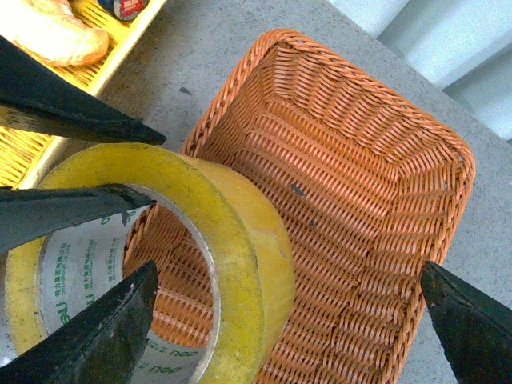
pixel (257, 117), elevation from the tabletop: 17 mm
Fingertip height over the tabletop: 218 mm
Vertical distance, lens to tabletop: 316 mm
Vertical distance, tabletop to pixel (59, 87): 227 mm
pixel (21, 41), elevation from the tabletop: 42 mm
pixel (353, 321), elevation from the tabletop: 31 mm
